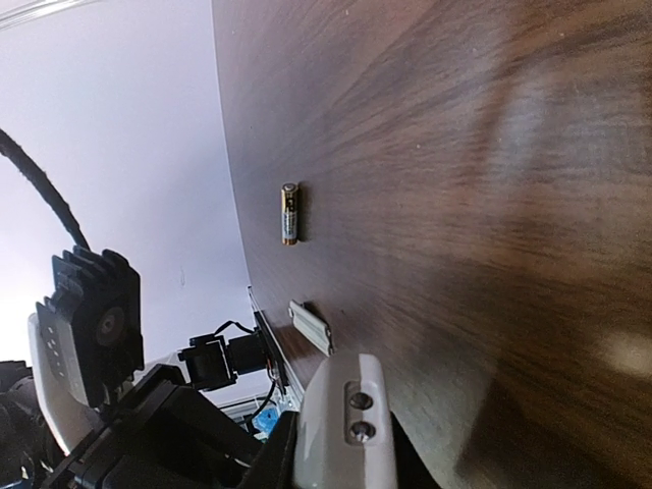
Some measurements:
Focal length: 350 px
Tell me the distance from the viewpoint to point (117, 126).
58.7 cm
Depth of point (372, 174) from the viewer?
11.7 cm
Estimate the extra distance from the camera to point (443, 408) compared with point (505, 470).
2.7 cm
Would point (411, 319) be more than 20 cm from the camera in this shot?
No
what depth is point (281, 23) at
17.3 cm
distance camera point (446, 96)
7.3 cm
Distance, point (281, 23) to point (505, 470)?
22.9 cm
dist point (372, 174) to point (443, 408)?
8.3 cm
